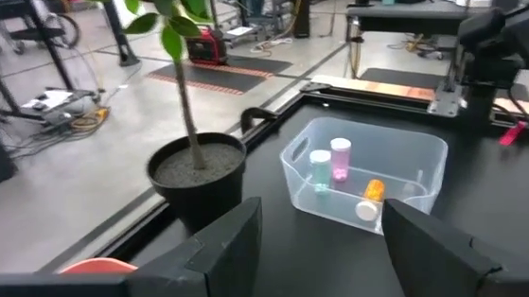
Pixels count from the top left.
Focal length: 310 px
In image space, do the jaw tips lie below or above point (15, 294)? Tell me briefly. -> In the image, the jaw tips are above point (15, 294).
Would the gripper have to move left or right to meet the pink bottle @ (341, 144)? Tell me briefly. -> The pink bottle @ (341, 144)? right.
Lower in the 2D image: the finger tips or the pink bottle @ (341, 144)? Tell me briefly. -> The finger tips are lower in the 2D image.
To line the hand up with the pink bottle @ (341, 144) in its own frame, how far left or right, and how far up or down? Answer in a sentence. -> It's 5.4 centimetres right and 7.8 centimetres down in the gripper's frame.
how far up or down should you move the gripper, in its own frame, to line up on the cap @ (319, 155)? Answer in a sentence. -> The gripper's vertical error to the cap @ (319, 155), expressed in its own frame, is 8.7 centimetres down.
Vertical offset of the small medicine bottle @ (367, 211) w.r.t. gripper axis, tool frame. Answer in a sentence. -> Nudge it 13.2 centimetres down.
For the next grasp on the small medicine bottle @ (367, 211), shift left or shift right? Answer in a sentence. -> That's right.
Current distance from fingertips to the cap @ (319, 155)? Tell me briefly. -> About 31.4 centimetres.
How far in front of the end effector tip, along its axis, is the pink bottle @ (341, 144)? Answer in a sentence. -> The pink bottle @ (341, 144) is 32.6 centimetres ahead.
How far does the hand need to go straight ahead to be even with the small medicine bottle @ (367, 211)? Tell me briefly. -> Roughly 22.8 centimetres.
